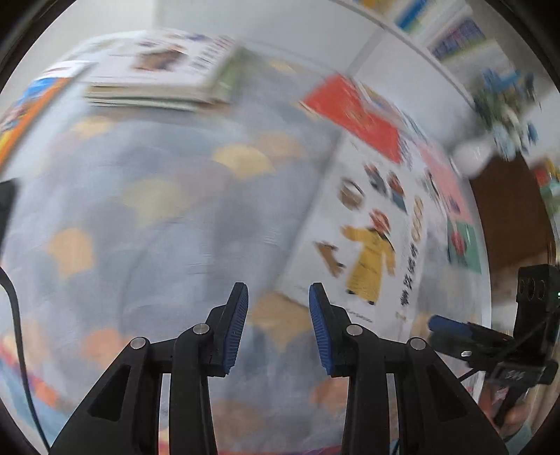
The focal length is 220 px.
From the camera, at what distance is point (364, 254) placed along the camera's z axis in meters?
0.203

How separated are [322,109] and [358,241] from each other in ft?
0.654

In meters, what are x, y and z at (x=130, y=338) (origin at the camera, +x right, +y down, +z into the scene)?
(-0.105, 0.075, 0.113)

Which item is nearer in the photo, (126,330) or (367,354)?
(367,354)

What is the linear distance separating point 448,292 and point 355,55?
0.490 meters

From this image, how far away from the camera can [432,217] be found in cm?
27.8

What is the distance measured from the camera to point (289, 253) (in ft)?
0.581

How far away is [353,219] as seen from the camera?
0.699 ft

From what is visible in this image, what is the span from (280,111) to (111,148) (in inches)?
7.85

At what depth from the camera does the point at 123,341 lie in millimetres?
110

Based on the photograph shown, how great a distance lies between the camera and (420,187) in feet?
0.964

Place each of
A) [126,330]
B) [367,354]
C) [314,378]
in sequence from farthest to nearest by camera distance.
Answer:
[314,378]
[126,330]
[367,354]

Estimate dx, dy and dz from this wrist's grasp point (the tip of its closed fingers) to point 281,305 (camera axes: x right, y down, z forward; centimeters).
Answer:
(0.3, 2.1, 2.9)

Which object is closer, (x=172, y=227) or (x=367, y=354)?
(x=367, y=354)

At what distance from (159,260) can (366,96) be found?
1.519 feet

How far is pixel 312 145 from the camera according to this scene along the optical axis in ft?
0.759

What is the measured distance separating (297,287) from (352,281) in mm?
57

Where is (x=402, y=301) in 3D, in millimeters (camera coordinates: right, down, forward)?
(139, 76, 201)

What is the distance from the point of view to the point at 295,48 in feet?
1.104

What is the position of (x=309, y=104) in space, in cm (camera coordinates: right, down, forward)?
(4.6, -18.4, 26.7)

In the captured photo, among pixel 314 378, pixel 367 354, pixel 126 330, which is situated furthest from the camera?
pixel 314 378

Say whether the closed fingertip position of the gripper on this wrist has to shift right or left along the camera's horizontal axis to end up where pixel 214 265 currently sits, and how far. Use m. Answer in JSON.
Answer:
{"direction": "left", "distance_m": 0.046}

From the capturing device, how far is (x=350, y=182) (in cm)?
23.1

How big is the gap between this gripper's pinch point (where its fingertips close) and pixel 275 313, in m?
0.037

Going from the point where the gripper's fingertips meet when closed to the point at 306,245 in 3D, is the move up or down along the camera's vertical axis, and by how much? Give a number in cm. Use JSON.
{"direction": "up", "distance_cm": 2.4}

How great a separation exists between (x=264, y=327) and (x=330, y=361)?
3.55 inches

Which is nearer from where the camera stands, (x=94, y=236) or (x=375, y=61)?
(x=94, y=236)
